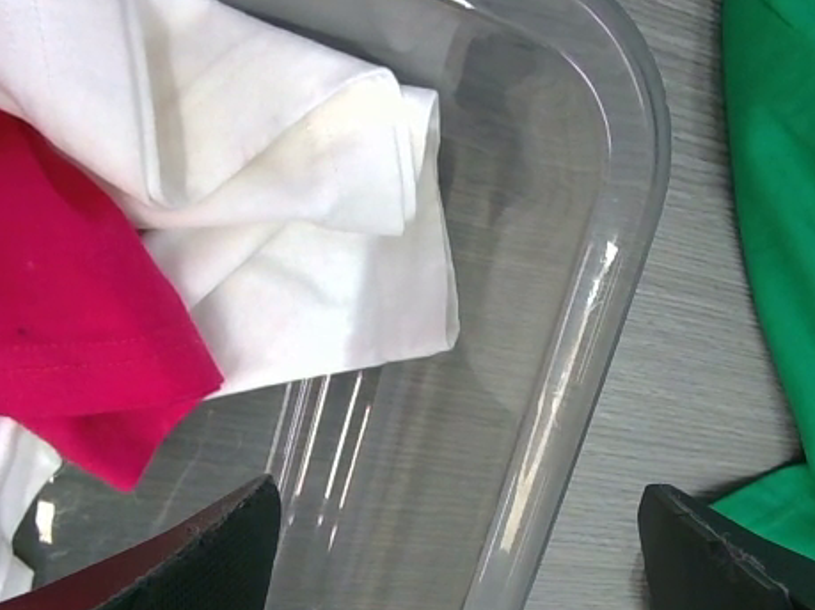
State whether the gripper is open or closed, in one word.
Open
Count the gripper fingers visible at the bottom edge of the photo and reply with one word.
Two
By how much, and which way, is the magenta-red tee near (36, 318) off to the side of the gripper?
left by 4.6 inches
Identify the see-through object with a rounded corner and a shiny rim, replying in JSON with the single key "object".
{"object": "clear plastic bin"}
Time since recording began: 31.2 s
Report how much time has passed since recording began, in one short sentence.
31.2 s have passed since recording began.
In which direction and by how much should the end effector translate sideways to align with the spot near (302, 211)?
left by 1.9 inches
